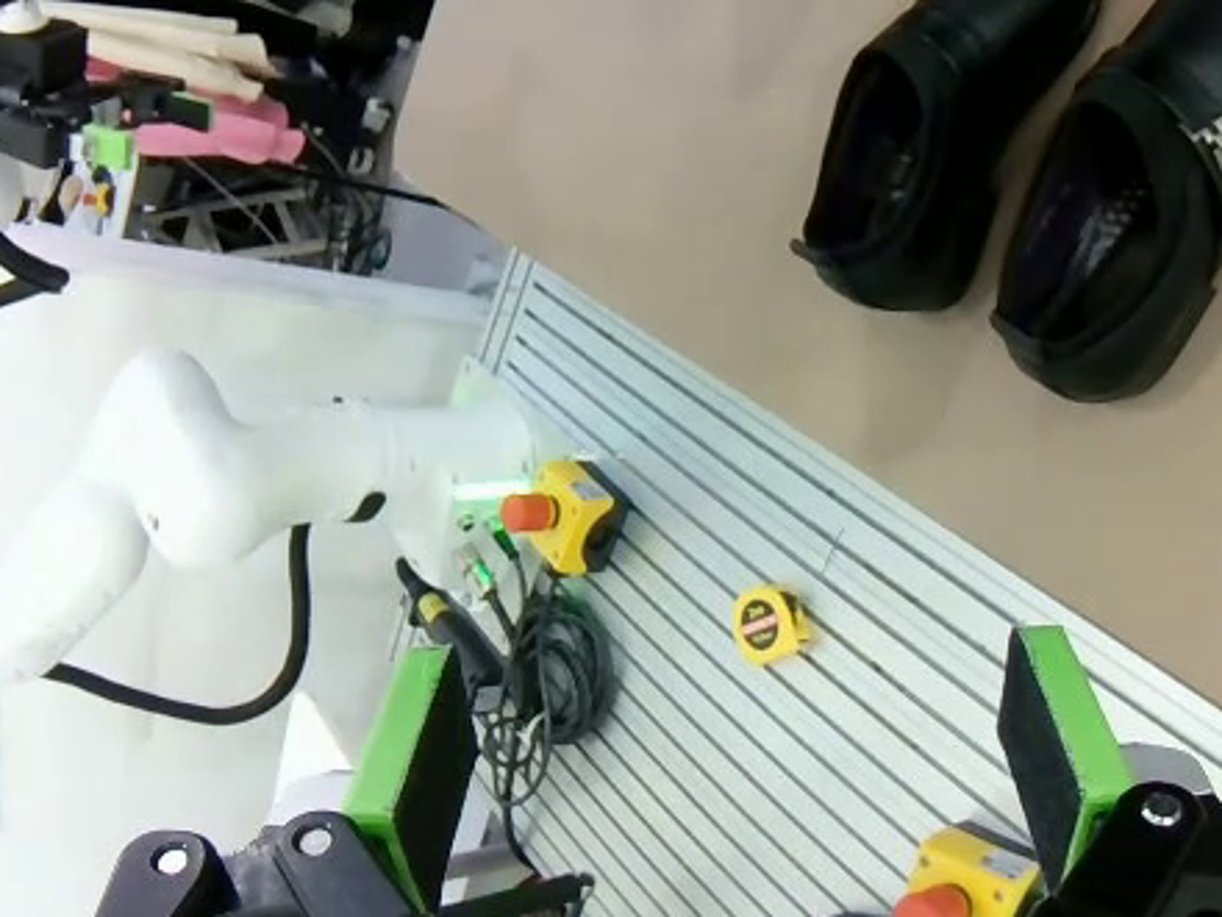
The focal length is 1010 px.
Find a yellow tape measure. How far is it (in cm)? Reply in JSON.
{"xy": [773, 626], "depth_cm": 75.1}
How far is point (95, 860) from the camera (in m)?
1.888
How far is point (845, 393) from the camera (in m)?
0.577
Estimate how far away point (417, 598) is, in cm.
110.2
